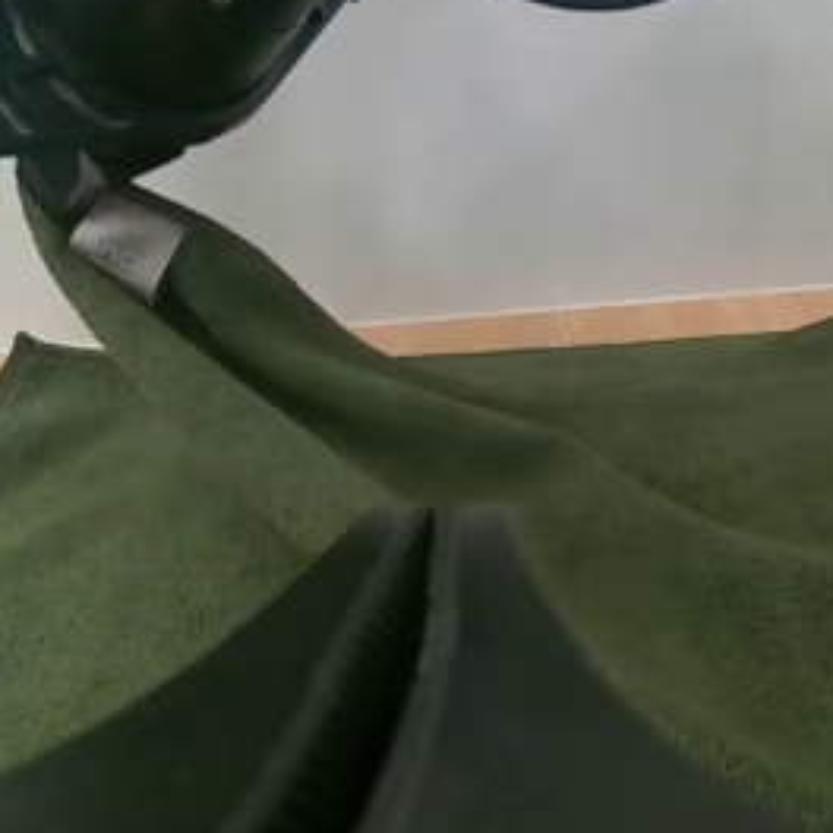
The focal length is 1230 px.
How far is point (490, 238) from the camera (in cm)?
48.9
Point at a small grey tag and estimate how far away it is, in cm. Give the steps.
Pixel: (124, 238)
Opposite edges: (79, 221), (169, 266)
Size in pixels = √((169 − 79)² + (266 − 221)²) = 101 px
Physical size ≈ 2.7 cm
Distance from the camera = focal length × physical size ÷ size in pixels = 1230 × 2.7 ÷ 101 = 32.9 cm
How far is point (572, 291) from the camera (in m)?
0.50
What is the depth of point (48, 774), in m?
0.07
